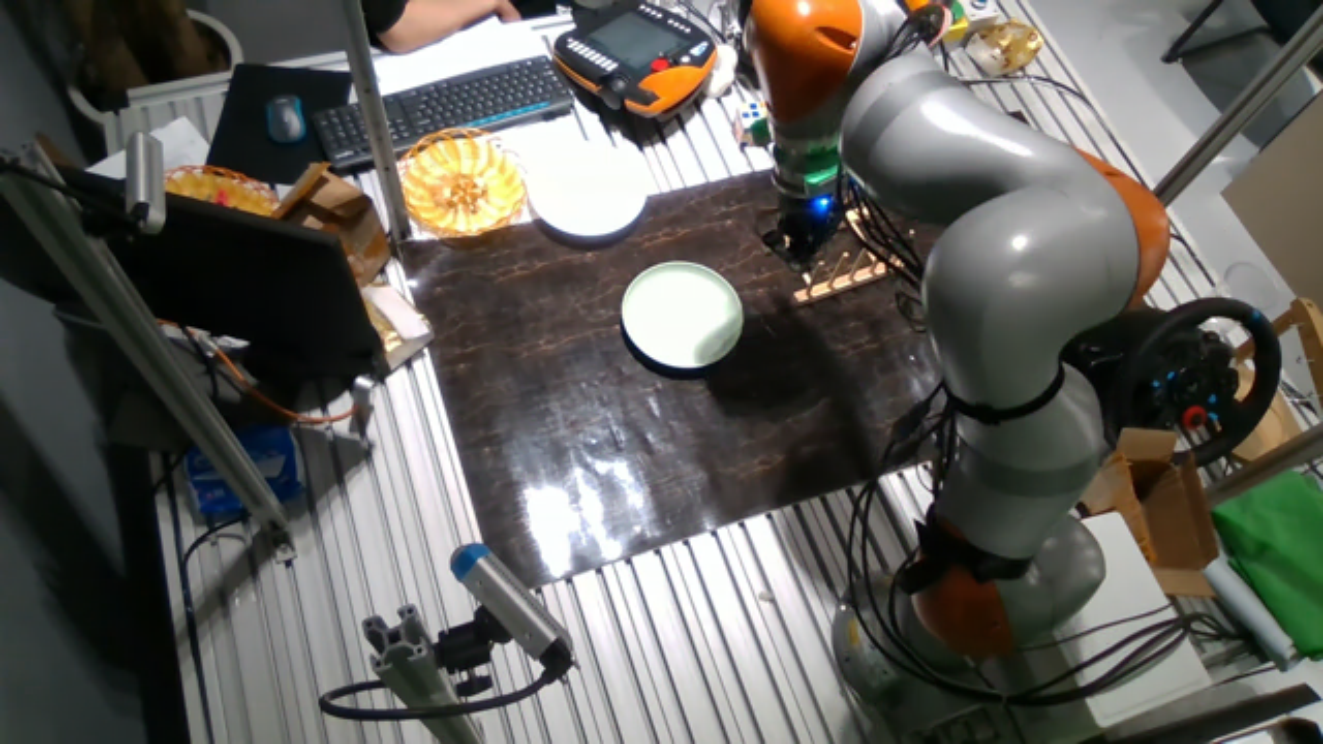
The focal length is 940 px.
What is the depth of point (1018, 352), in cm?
77.2
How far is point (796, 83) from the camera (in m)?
1.021
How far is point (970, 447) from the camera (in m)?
0.892
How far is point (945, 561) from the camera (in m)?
0.941
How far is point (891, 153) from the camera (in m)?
0.876
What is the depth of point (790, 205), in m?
1.210
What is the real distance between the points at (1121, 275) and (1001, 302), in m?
0.104
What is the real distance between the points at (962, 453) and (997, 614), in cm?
16.8
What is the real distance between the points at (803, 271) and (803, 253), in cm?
4.0
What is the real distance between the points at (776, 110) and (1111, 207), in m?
0.429
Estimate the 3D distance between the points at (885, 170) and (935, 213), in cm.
6.4
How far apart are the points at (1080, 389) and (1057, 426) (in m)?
0.042
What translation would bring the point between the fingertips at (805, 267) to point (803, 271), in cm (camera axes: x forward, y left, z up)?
-1.6, 0.5, -0.8
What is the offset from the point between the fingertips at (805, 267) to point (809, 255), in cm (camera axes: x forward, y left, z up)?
-2.2, -0.2, 1.5
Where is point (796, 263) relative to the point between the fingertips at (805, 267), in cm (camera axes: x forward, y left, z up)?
-3.0, 1.6, 0.2
